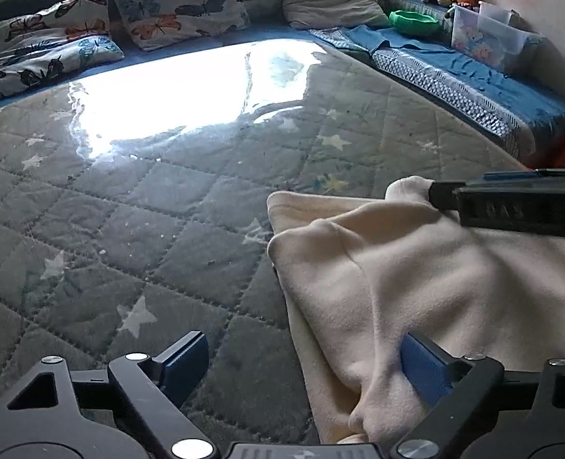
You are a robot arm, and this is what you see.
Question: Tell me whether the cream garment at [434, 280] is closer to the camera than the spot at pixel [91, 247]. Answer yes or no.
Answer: yes

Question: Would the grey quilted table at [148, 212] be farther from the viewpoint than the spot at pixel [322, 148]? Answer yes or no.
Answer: no

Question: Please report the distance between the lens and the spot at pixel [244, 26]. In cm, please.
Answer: around 173.9 cm

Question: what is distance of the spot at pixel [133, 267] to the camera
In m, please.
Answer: around 0.205 m

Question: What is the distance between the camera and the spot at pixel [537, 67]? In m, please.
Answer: around 1.549 m

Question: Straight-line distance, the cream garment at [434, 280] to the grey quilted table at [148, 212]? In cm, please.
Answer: around 17.7 cm

